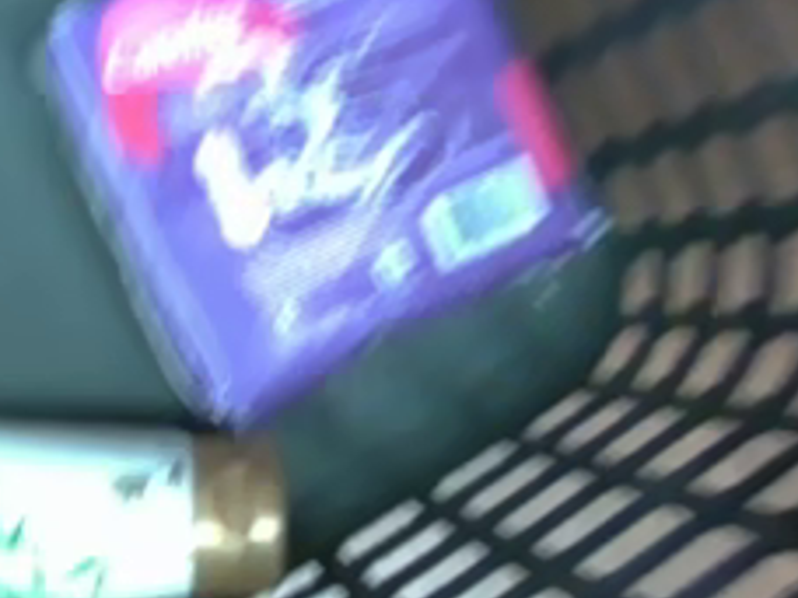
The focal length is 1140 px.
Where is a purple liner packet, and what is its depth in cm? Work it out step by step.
Pixel: (295, 89)
Edges: (113, 231), (517, 53)
Size in the image = sqrt((517 - 113)^2 + (231 - 53)^2) = 441 px
Real size: about 12.4 cm
Distance = focal length * real size / size in the image = 1140 * 12.4 / 441 = 32.1 cm
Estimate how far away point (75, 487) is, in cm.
31.6
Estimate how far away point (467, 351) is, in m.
0.377
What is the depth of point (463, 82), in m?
0.317
